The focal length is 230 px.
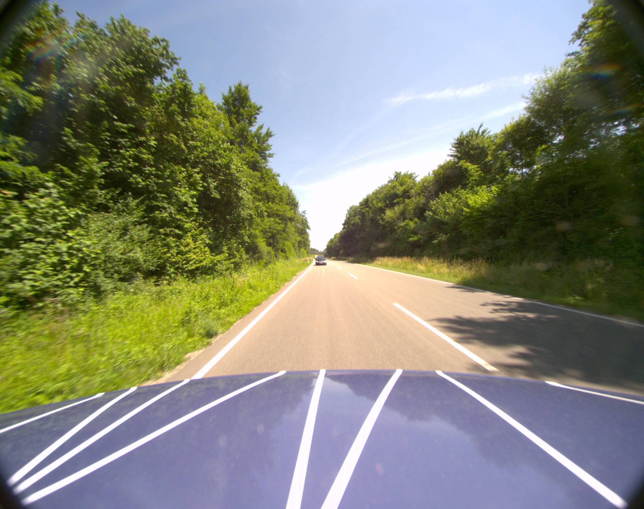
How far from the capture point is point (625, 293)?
600 cm

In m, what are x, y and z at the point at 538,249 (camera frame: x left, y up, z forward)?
(-11.34, 0.41, 11.93)

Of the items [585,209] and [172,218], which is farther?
[585,209]

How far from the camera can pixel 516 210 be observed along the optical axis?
13258 mm

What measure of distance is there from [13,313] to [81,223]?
2.61m

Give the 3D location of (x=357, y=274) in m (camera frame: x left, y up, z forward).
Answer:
(-2.84, -1.41, 18.52)

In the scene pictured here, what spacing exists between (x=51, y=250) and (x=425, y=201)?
32408mm

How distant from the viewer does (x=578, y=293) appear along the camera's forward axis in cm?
696

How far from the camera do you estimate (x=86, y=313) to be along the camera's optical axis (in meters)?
5.82

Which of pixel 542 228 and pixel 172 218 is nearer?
pixel 172 218

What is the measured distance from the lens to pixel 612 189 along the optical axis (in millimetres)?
11439

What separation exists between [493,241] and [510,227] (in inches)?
49.1

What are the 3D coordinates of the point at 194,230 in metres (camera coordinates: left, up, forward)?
(6.57, 1.36, 11.55)

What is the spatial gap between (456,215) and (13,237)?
24.6 meters

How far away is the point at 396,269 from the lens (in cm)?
2179

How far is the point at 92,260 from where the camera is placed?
628 cm

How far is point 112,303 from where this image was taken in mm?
6529

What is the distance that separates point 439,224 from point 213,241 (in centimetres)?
2078

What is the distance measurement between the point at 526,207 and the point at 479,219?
3323 millimetres

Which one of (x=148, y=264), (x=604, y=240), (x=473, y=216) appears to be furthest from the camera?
(x=473, y=216)

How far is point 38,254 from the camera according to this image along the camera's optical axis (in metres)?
4.82

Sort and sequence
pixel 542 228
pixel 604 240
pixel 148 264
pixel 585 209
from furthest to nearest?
pixel 542 228 > pixel 585 209 > pixel 604 240 > pixel 148 264

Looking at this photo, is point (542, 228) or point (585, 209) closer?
point (585, 209)
